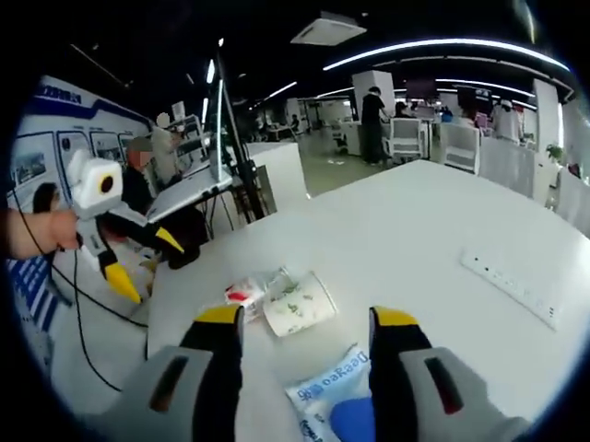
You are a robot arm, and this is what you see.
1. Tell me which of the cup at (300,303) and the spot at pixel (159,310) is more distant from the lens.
spot at pixel (159,310)
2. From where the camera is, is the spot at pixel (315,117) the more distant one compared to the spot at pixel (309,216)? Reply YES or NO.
YES
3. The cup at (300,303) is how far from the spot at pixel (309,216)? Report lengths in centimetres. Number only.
31.5
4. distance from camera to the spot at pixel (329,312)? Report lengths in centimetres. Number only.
21.7
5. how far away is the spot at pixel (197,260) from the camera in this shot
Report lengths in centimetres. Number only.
42.5
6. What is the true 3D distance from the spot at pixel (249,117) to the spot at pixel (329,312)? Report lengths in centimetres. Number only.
569.3
